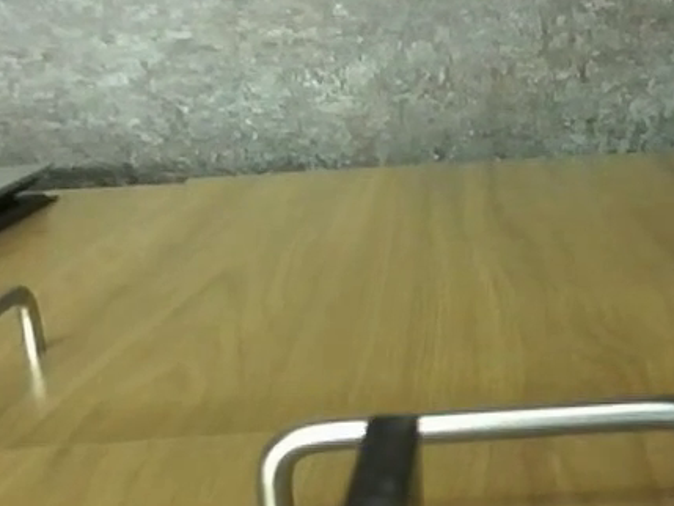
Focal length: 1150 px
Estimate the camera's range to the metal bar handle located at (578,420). ~0.24 metres
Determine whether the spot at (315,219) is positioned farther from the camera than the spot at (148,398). Yes
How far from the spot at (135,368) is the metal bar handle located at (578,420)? ~0.26 metres
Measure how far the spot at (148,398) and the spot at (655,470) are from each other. ~0.21 metres
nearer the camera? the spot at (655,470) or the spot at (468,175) The spot at (655,470)
